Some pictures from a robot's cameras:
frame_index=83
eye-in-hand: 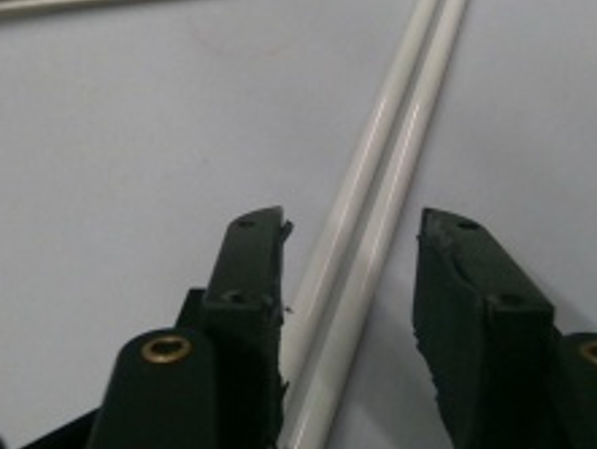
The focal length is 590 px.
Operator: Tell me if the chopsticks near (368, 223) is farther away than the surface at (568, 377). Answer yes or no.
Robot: yes
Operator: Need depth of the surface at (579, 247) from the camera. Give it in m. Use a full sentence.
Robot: The depth of the surface at (579, 247) is 0.128 m.
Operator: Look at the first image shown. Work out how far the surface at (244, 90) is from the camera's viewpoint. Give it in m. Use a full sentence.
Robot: The estimated depth of the surface at (244, 90) from the camera is 0.154 m.
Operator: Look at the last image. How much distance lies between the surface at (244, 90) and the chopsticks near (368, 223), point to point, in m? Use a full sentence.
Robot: The chopsticks near (368, 223) lie at a distance from the surface at (244, 90) of about 0.050 m.
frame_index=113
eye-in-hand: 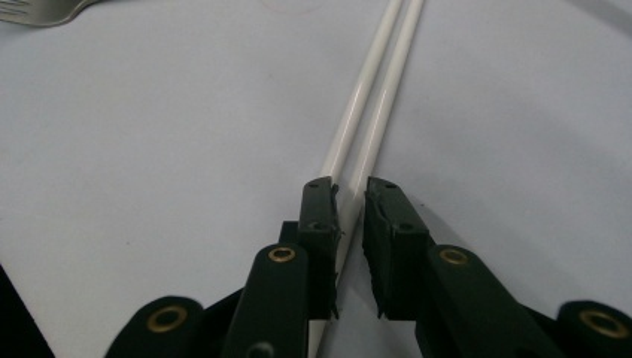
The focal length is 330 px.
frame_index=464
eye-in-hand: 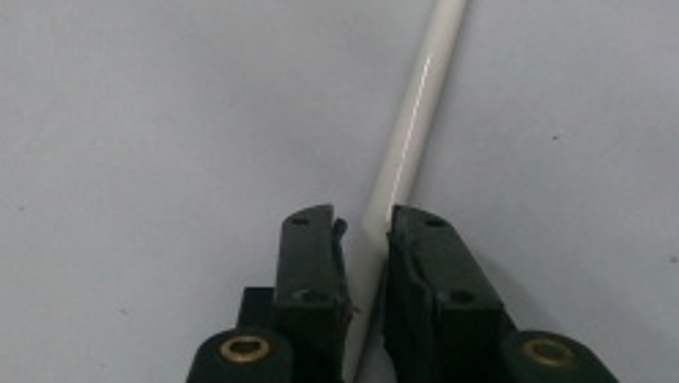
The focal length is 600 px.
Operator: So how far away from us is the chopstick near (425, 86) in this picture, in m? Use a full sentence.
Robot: The scene depth at the chopstick near (425, 86) is 0.125 m.
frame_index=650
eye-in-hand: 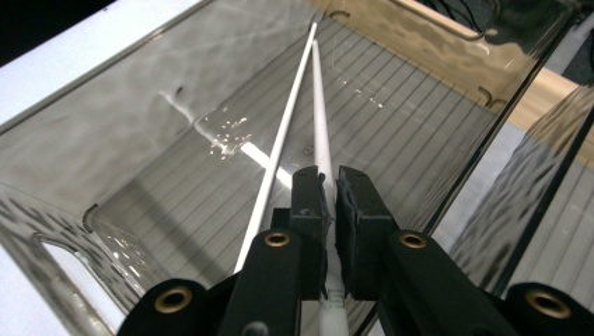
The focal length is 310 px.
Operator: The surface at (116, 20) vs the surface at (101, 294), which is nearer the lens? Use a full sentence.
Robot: Out of the surface at (116, 20) and the surface at (101, 294), closest to the camera is the surface at (101, 294).
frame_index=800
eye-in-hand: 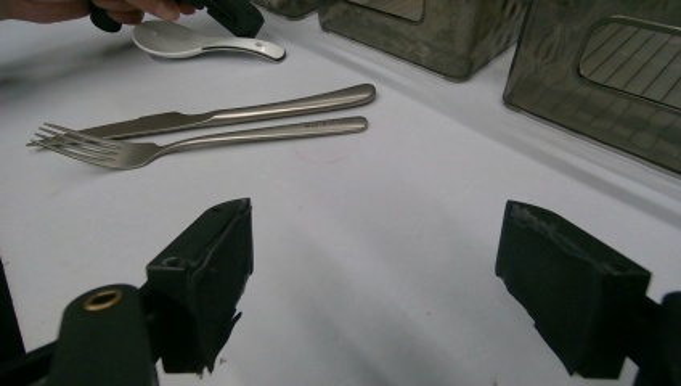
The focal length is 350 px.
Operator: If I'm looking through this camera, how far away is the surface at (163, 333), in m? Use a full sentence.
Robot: The depth of the surface at (163, 333) is 0.065 m.
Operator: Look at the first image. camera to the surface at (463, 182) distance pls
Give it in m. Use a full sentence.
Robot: Judging by eye, the surface at (463, 182) is 0.137 m from the camera.
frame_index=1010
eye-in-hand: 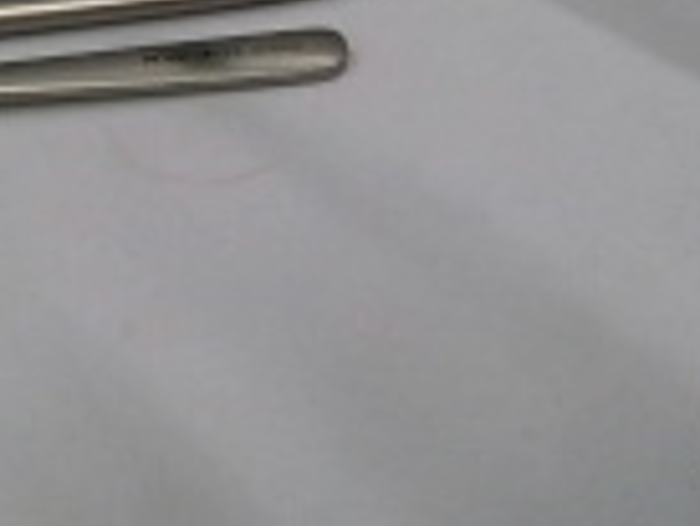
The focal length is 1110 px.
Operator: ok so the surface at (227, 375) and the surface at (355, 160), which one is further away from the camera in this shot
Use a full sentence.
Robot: In this photo, of the surface at (227, 375) and the surface at (355, 160), the more distant one is the surface at (355, 160).
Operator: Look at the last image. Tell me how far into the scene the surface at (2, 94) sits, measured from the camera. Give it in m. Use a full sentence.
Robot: The scene depth at the surface at (2, 94) is 0.202 m.
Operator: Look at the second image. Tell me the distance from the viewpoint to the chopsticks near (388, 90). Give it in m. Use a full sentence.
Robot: The camera is separated from the chopsticks near (388, 90) by 0.126 m.
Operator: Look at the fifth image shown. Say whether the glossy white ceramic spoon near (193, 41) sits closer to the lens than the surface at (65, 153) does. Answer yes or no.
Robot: no
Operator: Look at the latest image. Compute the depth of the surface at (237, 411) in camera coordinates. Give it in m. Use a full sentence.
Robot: Measured from the camera, the surface at (237, 411) is 0.160 m away.
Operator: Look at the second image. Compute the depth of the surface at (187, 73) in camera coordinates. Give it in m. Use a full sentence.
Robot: Judging by eye, the surface at (187, 73) is 0.139 m from the camera.
